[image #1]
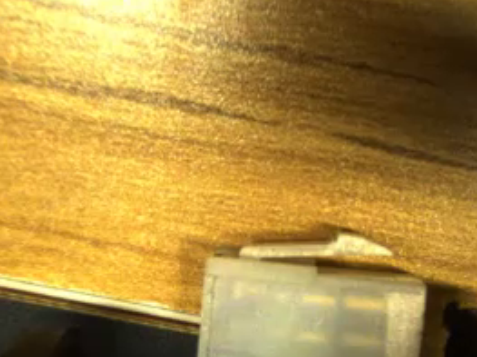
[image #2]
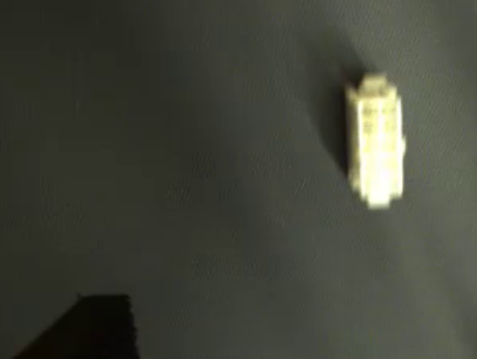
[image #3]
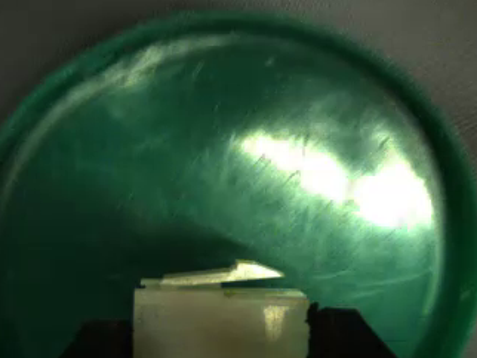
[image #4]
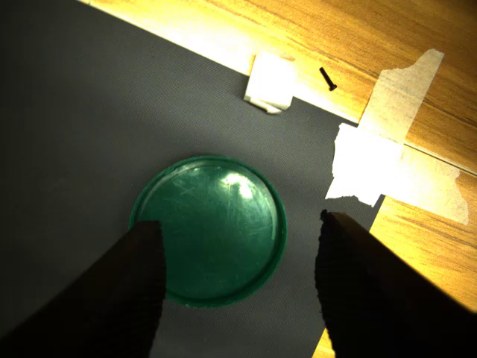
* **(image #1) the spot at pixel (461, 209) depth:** 14.1 centimeters
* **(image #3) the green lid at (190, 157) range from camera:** 16.0 centimeters
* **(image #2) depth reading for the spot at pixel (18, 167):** 23.8 centimeters
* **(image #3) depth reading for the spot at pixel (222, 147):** 16.0 centimeters
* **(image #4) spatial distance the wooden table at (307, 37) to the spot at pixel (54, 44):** 12.2 centimeters
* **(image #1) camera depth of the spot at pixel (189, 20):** 14.0 centimeters
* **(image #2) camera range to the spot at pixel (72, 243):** 24.5 centimeters
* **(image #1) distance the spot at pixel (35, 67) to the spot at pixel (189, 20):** 2.0 centimeters
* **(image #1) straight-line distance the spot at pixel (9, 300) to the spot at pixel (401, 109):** 5.7 centimeters
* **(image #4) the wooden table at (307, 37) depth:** 22.9 centimeters
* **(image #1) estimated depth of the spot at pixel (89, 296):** 14.5 centimeters
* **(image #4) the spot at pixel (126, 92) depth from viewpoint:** 22.0 centimeters
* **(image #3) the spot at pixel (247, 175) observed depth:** 16.2 centimeters
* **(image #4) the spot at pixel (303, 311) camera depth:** 24.7 centimeters
